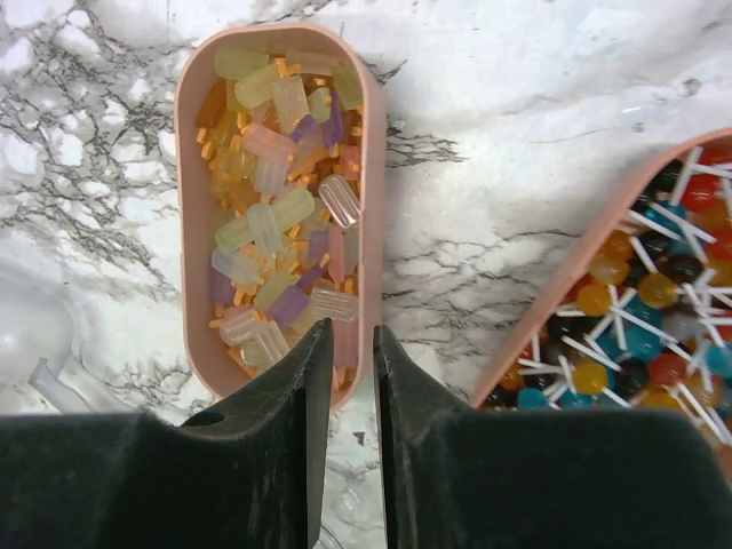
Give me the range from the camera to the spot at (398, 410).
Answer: Roughly 8.1 centimetres
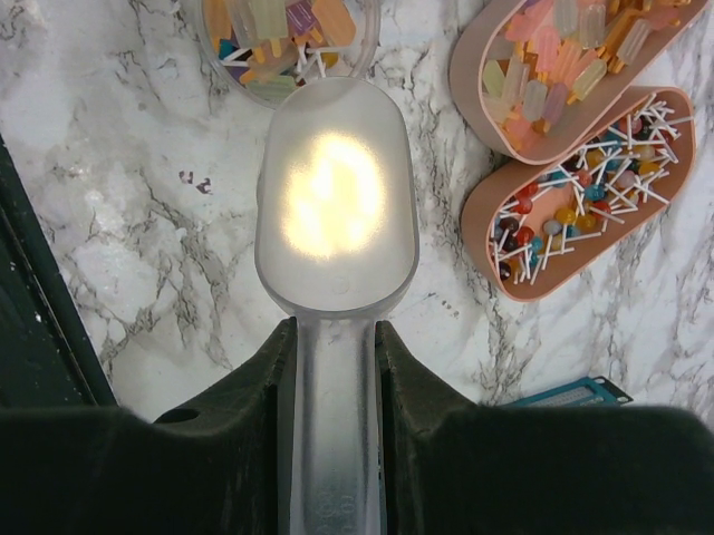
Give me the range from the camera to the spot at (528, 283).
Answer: Roughly 35.6 centimetres
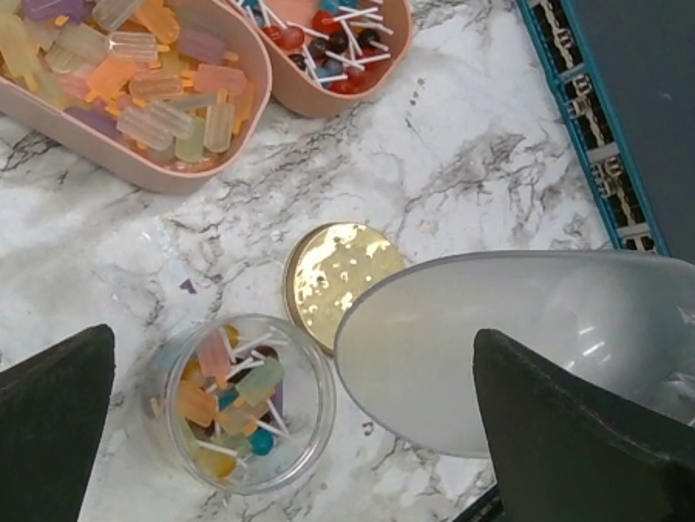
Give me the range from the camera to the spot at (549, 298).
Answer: Roughly 15.7 centimetres
